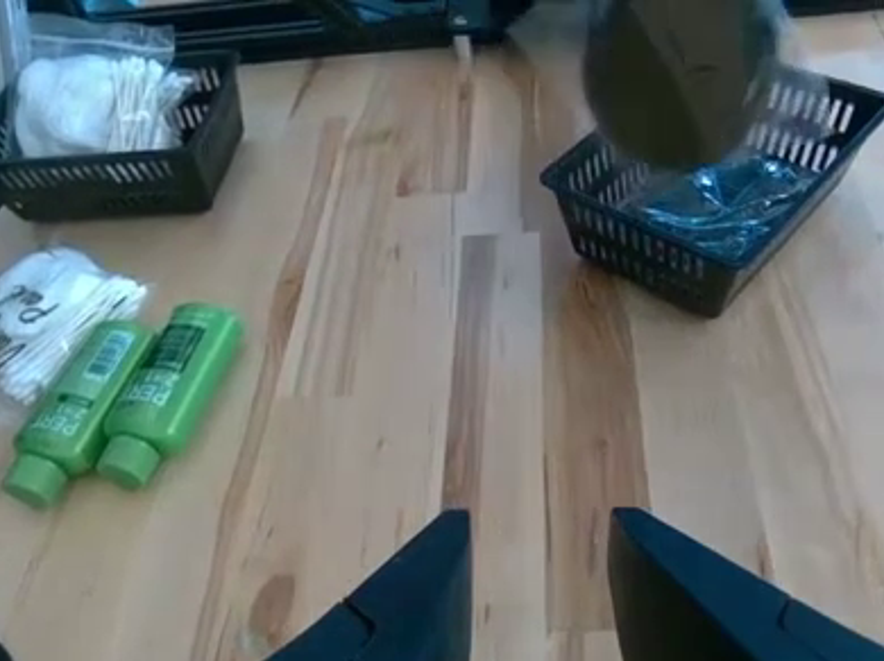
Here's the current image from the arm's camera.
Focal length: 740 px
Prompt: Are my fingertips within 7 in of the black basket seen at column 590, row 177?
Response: Nope

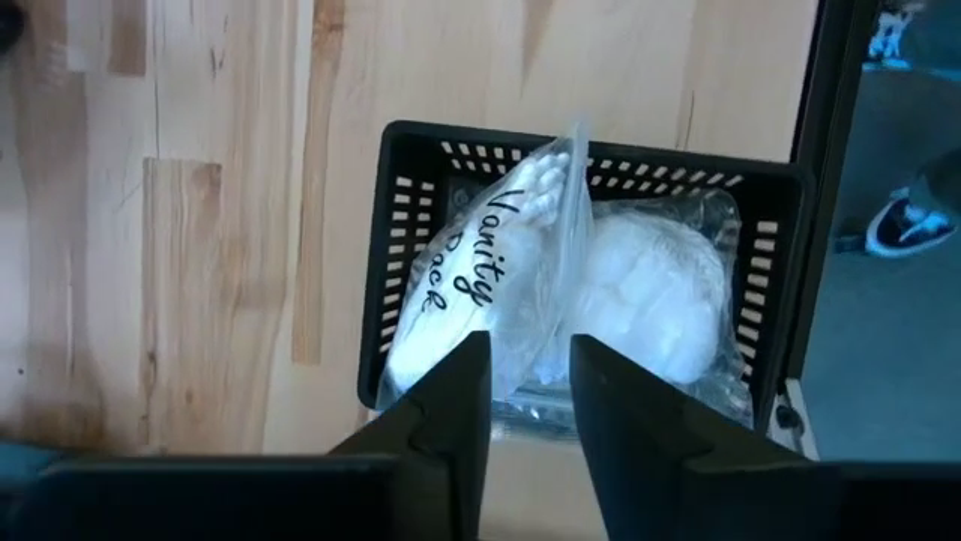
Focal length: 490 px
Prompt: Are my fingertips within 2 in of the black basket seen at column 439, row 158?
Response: Nope

